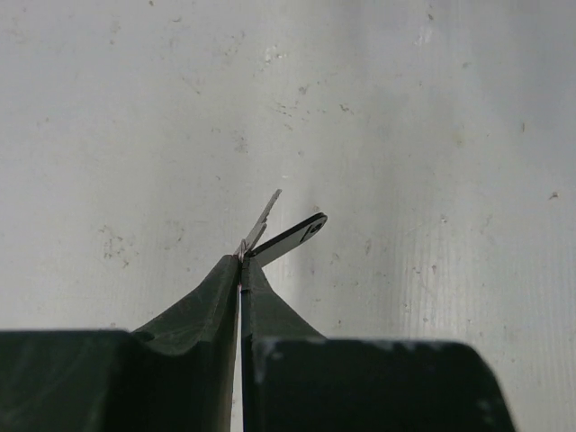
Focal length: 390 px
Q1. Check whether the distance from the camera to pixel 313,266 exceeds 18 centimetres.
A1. yes

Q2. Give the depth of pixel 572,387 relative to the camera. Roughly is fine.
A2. Roughly 10 inches.

